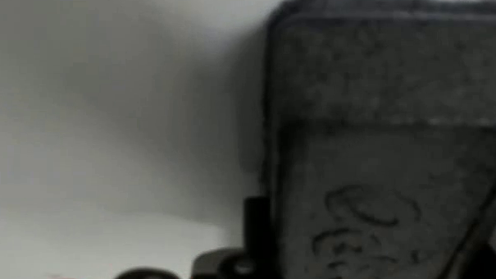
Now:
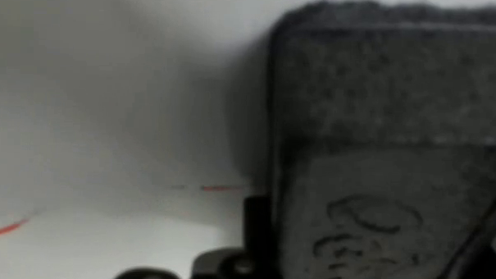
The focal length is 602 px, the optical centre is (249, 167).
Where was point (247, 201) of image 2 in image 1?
on the gripper
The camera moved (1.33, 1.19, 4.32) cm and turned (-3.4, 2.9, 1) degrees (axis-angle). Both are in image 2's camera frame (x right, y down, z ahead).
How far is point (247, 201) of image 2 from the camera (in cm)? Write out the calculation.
Match in image 1: it moves with the camera, so can't triangulate
Depth ≈ 15.8 cm
